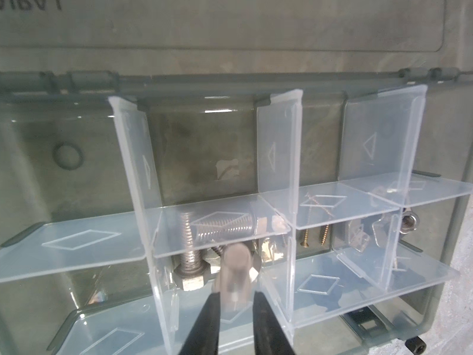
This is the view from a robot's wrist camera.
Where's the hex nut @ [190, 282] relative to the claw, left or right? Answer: Left.
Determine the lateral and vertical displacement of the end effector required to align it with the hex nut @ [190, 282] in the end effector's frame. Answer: 0.030 m left and 0.026 m down.
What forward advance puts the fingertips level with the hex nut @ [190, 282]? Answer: ~0.033 m.
